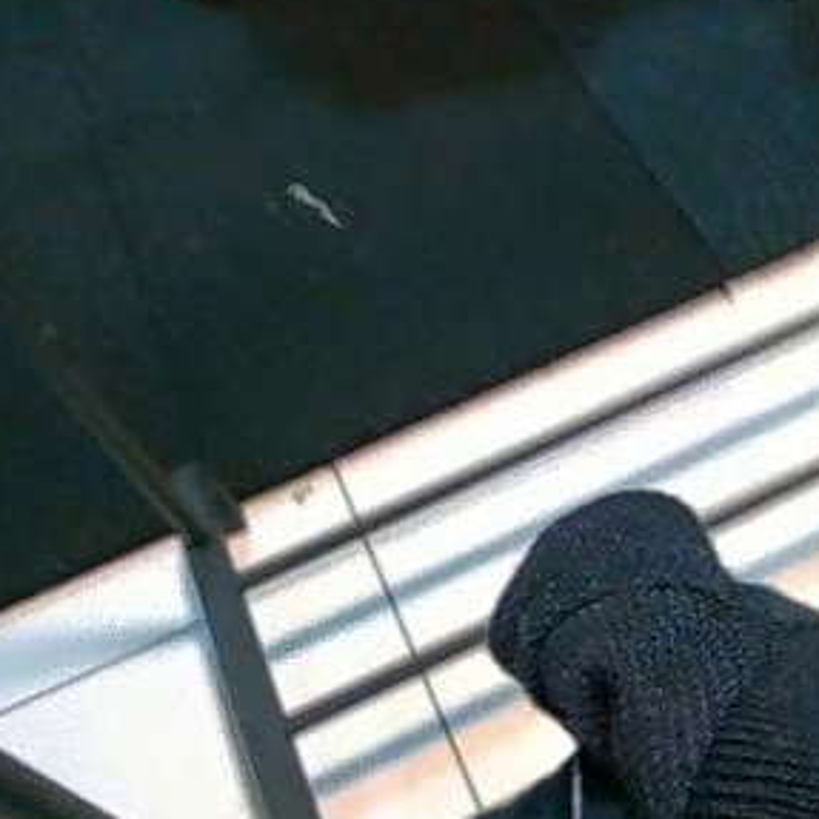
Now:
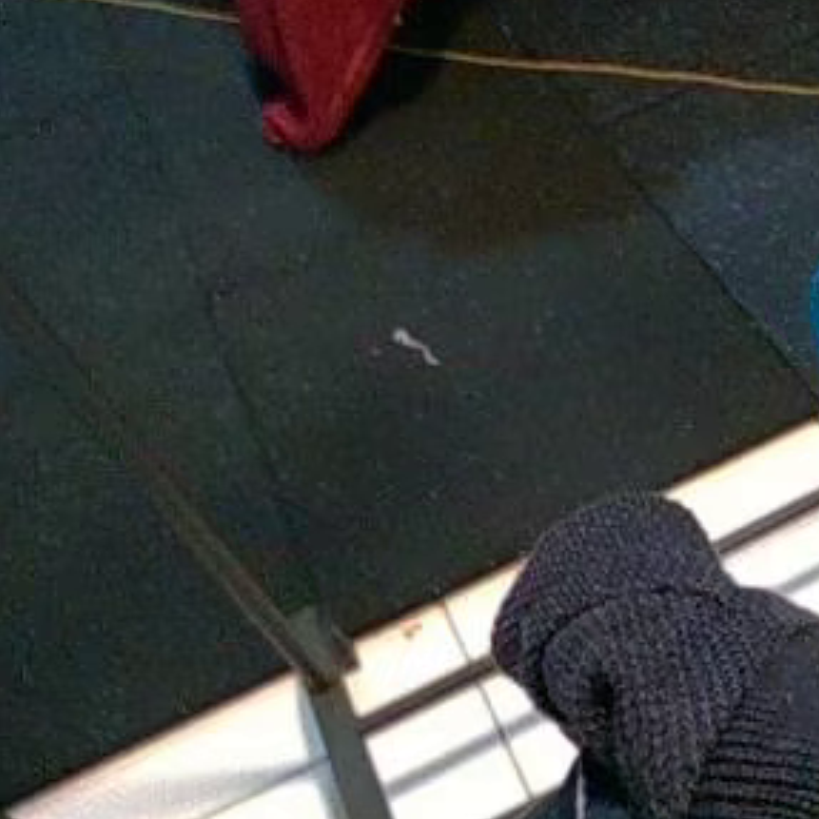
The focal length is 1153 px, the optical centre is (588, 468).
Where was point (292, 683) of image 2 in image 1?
[175, 545]
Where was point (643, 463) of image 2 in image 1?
[546, 331]
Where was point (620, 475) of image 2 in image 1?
[522, 342]
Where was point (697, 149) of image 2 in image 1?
[616, 11]
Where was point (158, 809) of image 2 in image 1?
[33, 667]
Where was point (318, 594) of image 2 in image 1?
[202, 453]
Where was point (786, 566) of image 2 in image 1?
[683, 438]
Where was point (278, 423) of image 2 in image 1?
[167, 279]
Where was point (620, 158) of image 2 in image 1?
[536, 16]
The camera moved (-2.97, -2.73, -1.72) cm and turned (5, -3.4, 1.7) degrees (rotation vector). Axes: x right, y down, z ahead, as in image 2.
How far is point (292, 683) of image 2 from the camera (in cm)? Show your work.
Same point in image 1: (175, 545)
Lens distortion: small
Corrected for the turn = (175, 545) rotated by (-5, 3.4, -1.7) degrees = (251, 656)
Shift in x = 251 - 292 = -41 px
Pixels from centre = 251 - 588 = -337 px
Depth = (focal length × move right - pixels from centre × move ahead) / shift = (1153 × (-2.97) - (-337) × (-1.72)) / (-41) = (-3424.41 - 579.64) / (-41) = -4004.05 / (-41) = 97.7 cm
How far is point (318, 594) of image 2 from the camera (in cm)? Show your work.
Same point in image 1: (202, 453)
Lens distortion: small
Corrected for the turn = (202, 453) rotated by (-5, 3.4, -1.7) degrees = (277, 563)
Shift in x = 277 - 318 = -41 px
Pixels from centre = 277 - 588 = -311 px
Depth = (focal length × move right - pixels from centre × move ahead) / shift = (1153 × (-2.97) - (-311) × (-1.72)) / (-41) = (-3424.41 - 534.92) / (-41) = -3959.33 / (-41) = 96.6 cm
